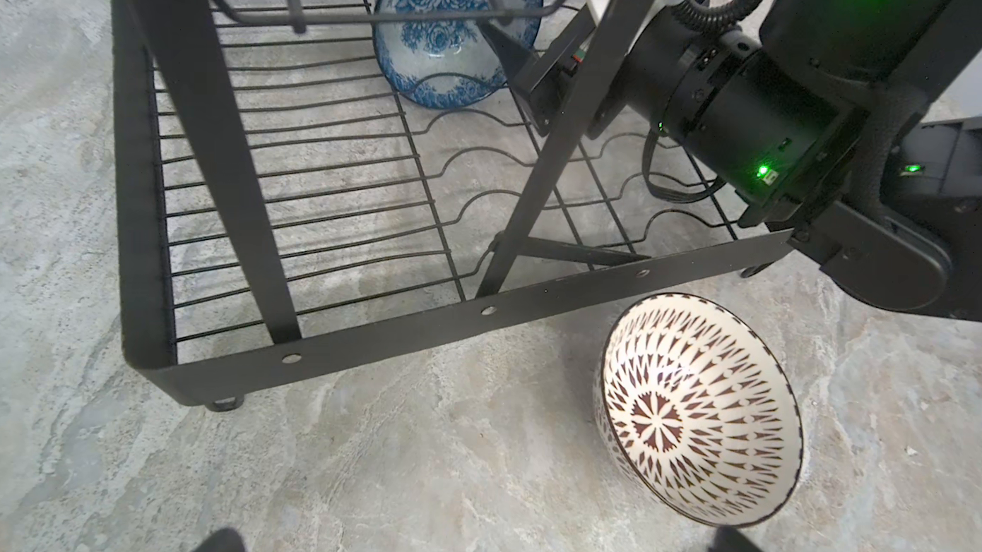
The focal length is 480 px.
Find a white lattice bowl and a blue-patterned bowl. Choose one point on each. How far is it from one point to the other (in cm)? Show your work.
White lattice bowl: at (697, 409), depth ≈ 29.1 cm
Blue-patterned bowl: at (439, 62), depth ≈ 36.2 cm
Gap across the image ≈ 28.2 cm
Depth gap = 36.2 - 29.1 = 7.1 cm
Distance = √(gap across the image² + depth gap²) = √(28.2² + 7.1²) = 29.1 cm
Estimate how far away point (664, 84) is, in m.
0.245
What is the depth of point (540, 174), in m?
0.164
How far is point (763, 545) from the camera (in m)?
0.281
